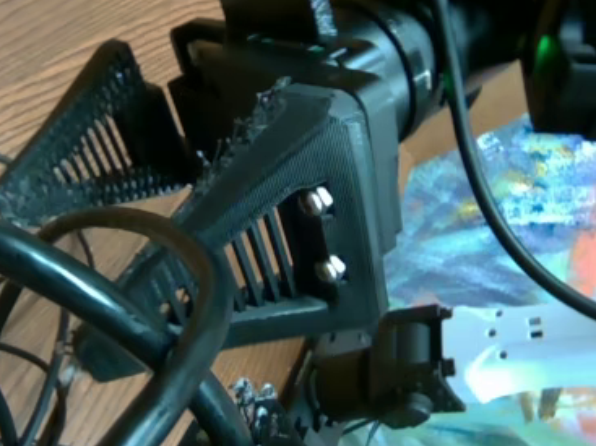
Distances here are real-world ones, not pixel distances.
[INFO] line length the spot at pixel 530,380 to the spot at pixel 257,138: 34.6 cm
[INFO] farther from viewpoint the spot at pixel 434,138 vs the spot at pixel 257,138: the spot at pixel 434,138
[INFO] nearer to lens (the spot at pixel 410,250 / the spot at pixel 410,380): the spot at pixel 410,380
[INFO] range offset the spot at pixel 161,83 behind the spot at pixel 20,41: 11.2 cm
